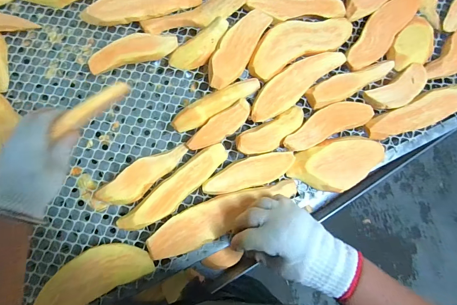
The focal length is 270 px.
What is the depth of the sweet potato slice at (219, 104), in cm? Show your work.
Edge pixels: (174, 128), (257, 79)
Physical size ≈ 16.9 cm
Apparent size = √((257 − 174)² + (128 − 79)²) = 96 px
Depth = focal length × physical size ÷ apparent size = 270 × 16.9 ÷ 96 = 47.5 cm
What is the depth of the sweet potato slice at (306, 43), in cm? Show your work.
Edge pixels: (248, 68), (350, 22)
Physical size ≈ 20.4 cm
Apparent size = √((350 − 248)² + (68 − 22)²) = 112 px
Depth = focal length × physical size ÷ apparent size = 270 × 20.4 ÷ 112 = 49.2 cm
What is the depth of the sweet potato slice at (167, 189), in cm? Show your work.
Edge pixels: (128, 230), (224, 147)
Physical size ≈ 20.4 cm
Apparent size = √((224 − 128)² + (230 − 147)²) = 127 px
Depth = focal length × physical size ÷ apparent size = 270 × 20.4 ÷ 127 = 43.4 cm
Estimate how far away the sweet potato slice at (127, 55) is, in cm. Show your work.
Edge pixels: (87, 61), (177, 39)
Physical size ≈ 16.4 cm
Apparent size = √((177 − 87)² + (61 − 39)²) = 93 px
Depth = focal length × physical size ÷ apparent size = 270 × 16.4 ÷ 93 = 47.6 cm
